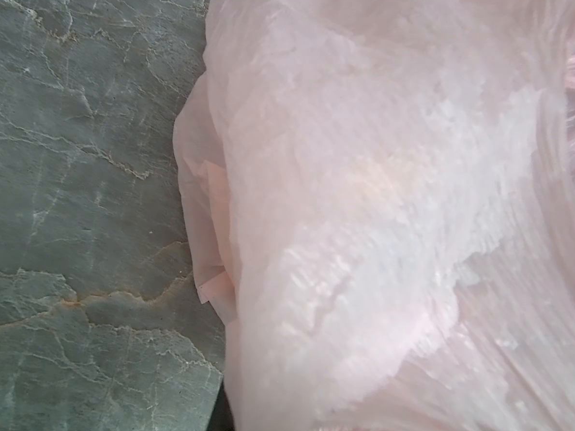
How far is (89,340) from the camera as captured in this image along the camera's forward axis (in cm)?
14.1

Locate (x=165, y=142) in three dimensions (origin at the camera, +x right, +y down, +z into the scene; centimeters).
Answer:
(-7.0, -3.9, 17.7)

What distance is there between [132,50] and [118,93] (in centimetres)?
2.9

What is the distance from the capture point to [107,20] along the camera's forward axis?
0.172 m

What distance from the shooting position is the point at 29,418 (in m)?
0.125

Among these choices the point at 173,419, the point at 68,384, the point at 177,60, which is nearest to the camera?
the point at 68,384

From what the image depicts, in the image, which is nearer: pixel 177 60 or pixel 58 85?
pixel 58 85

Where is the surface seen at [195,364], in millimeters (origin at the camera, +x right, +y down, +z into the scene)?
(-48, 71, 165)

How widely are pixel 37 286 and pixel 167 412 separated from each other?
82mm

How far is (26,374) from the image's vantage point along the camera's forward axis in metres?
0.126

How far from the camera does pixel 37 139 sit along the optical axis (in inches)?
5.63

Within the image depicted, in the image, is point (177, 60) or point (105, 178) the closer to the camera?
point (105, 178)

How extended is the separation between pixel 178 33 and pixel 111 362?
0.590 feet

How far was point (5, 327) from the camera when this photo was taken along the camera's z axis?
125 mm

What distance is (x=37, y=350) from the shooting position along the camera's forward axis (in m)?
0.130

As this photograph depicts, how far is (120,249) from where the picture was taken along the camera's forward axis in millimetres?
155

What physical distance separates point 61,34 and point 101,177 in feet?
0.255

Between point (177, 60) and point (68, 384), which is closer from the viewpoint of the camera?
point (68, 384)

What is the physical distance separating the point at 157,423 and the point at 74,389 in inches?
1.60

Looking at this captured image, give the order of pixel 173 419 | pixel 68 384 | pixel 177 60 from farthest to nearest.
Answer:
pixel 177 60 → pixel 173 419 → pixel 68 384

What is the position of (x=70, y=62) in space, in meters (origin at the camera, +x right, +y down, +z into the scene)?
(-0.116, -0.076, 0.157)

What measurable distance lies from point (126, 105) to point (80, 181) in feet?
0.155

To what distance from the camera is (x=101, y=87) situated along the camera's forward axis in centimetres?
16.4
